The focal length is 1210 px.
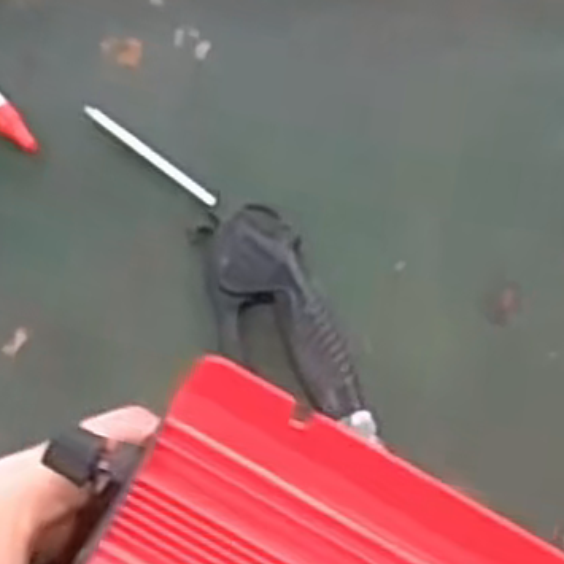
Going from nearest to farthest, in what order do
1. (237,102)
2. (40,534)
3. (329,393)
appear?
(40,534), (329,393), (237,102)

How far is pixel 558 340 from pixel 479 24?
191 mm

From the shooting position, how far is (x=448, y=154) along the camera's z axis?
0.683 meters

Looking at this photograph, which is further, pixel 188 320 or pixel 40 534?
pixel 188 320

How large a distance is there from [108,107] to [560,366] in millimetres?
285

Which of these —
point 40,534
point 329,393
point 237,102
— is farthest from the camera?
point 237,102

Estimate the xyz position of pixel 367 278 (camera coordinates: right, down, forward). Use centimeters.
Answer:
(4.6, -0.2, 66.7)

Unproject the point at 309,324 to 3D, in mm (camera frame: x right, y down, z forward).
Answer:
(14, 22, 634)

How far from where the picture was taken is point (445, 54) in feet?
2.307

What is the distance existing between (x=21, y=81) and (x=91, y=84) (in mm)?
41

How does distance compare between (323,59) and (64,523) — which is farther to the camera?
(323,59)

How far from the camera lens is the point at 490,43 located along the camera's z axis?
0.705 meters

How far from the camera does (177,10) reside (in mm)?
712

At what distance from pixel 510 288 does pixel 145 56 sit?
9.65 inches

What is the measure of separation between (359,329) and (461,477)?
9.4 centimetres

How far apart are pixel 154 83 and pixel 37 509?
40.6 cm

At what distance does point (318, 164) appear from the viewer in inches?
26.79

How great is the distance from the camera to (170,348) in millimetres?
646

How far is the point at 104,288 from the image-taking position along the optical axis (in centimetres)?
65.7

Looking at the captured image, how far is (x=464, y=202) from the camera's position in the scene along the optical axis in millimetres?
675

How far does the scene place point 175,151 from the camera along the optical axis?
675mm

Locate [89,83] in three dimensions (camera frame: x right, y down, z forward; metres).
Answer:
(-0.110, -0.114, 0.689)

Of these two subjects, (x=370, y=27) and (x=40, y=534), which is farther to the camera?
(x=370, y=27)
